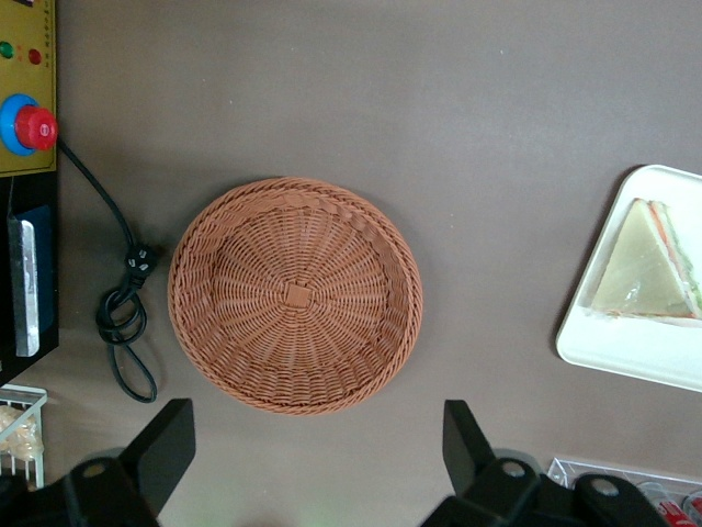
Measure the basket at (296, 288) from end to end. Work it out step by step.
Physical size ~ 28.9 cm
Endpoints: (169, 296), (421, 296)
Apparent size = 421 - 169 = 252 px
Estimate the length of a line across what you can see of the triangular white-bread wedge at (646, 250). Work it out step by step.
Physical size ~ 13.0 cm
Endpoints: (642, 315), (649, 209)
Apparent size = sqrt((649 - 642)**2 + (315 - 209)**2) = 106 px
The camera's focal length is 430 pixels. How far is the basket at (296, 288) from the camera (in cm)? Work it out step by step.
Distance from the camera = focal length * physical size / apparent size = 430 * 28.9 / 252 = 49.3 cm
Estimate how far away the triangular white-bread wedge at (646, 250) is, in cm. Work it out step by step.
Distance from the camera = focal length * physical size / apparent size = 430 * 13.0 / 106 = 52.7 cm
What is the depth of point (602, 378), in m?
0.584
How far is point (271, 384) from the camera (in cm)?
54.9
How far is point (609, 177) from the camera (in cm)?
50.2
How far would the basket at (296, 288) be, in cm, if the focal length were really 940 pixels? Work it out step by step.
Distance from the camera = focal length * physical size / apparent size = 940 * 28.9 / 252 = 107.8 cm
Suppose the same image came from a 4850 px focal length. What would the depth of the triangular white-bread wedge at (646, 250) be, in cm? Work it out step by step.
Distance from the camera = focal length * physical size / apparent size = 4850 * 13.0 / 106 = 594.8 cm
